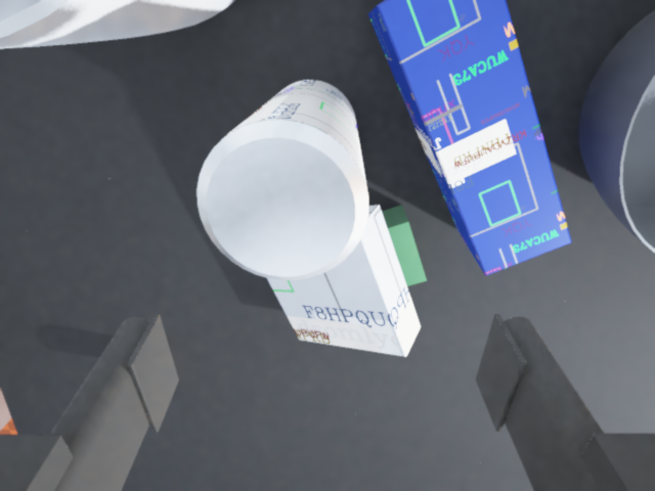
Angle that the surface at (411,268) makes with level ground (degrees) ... 0
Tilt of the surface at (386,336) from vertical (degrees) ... 60
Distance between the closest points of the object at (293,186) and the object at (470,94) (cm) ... 2.8
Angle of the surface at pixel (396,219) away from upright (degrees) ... 0
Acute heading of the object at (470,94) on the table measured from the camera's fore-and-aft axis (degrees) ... 32
